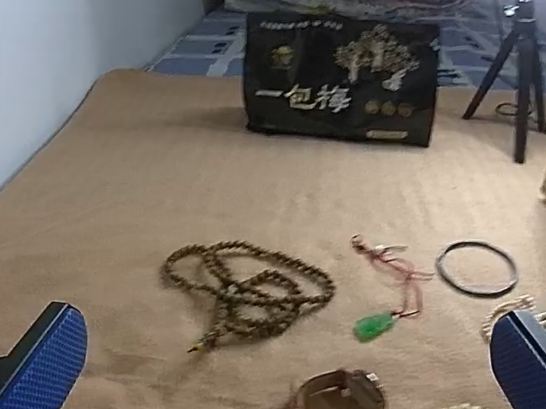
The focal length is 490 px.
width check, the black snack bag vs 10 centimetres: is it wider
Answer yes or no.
yes
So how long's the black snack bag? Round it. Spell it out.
twenty-three centimetres
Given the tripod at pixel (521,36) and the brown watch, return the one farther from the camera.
the tripod
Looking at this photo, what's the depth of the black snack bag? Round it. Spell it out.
fifty-seven centimetres
